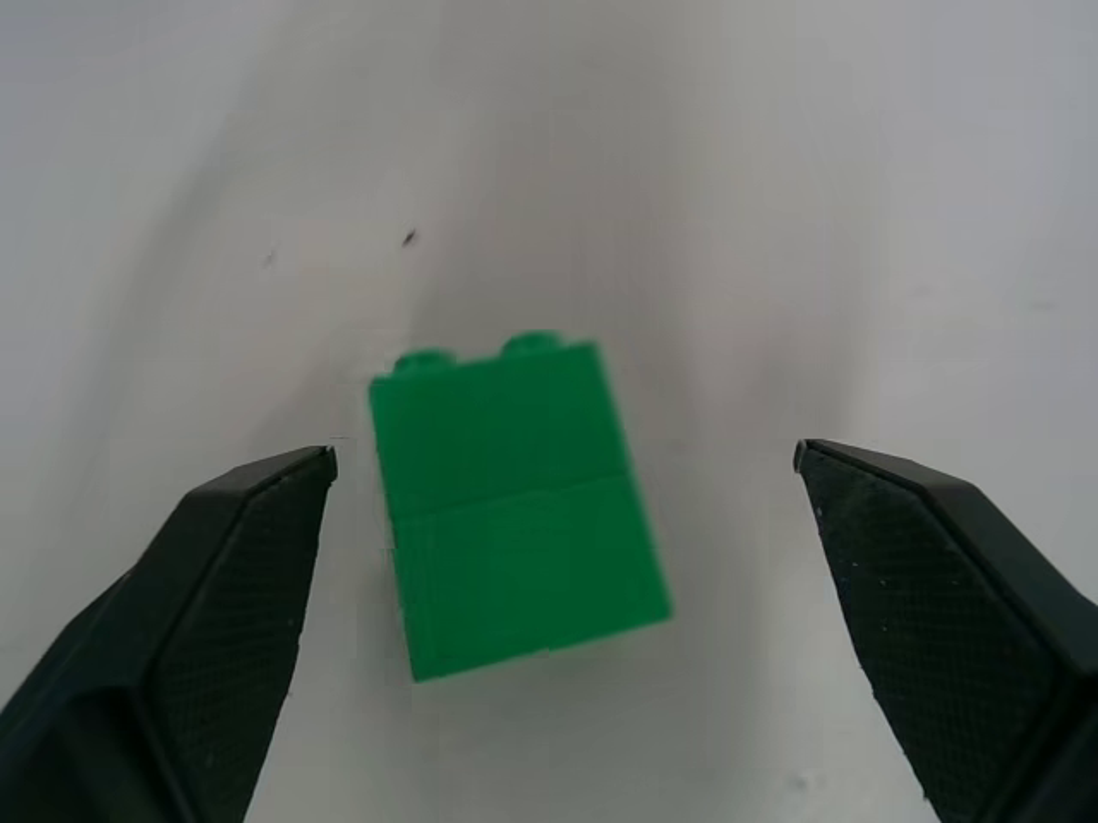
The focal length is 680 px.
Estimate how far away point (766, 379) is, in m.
0.13
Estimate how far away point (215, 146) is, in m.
0.14
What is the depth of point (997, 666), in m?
0.06
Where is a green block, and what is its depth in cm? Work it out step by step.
Location: (524, 552)
Edges: (474, 361), (544, 648)
Size in the image = √((544 − 474)² + (648 − 361)²) = 295 px
Physical size ≈ 4.1 cm
Distance from the camera = focal length × physical size / size in the image = 680 × 4.1 / 295 = 9.5 cm
